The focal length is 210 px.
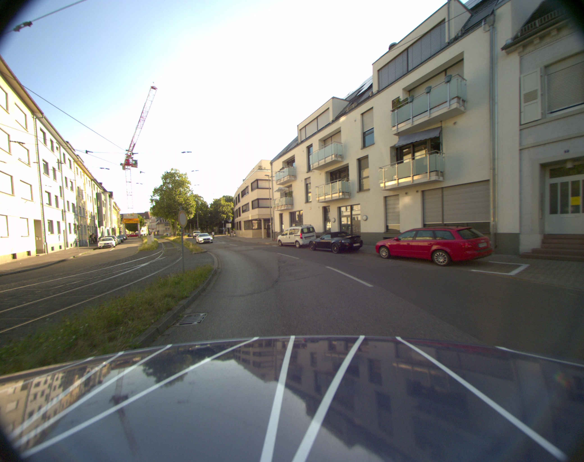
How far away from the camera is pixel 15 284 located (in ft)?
27.9

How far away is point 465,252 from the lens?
6941 mm

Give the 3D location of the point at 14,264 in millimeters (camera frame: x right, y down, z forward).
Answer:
(-18671, 2069, 13738)

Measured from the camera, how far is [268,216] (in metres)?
32.9

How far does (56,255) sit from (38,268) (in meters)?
8.58

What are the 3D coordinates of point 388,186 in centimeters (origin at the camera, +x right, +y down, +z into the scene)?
(561, -275, 1205)

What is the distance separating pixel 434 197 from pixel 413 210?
1.24 m

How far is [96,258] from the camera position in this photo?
16554 millimetres

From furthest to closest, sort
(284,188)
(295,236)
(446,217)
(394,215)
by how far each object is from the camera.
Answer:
(284,188)
(295,236)
(394,215)
(446,217)

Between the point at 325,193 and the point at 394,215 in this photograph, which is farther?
the point at 325,193

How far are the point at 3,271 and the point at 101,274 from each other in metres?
7.24

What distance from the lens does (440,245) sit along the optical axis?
768 cm

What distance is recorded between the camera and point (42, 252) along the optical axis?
1928cm

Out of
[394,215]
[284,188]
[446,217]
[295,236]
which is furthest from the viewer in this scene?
[284,188]

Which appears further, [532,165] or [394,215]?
[394,215]

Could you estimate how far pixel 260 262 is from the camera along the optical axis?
10.6 meters

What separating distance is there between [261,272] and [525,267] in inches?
392

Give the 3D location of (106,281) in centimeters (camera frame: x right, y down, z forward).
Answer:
(-748, 195, 822)

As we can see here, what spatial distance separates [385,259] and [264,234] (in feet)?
82.8

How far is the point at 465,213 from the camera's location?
9952 mm

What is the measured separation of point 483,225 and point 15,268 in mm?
25673

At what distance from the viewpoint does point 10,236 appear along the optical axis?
14372 mm

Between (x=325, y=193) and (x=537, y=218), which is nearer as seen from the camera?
(x=537, y=218)
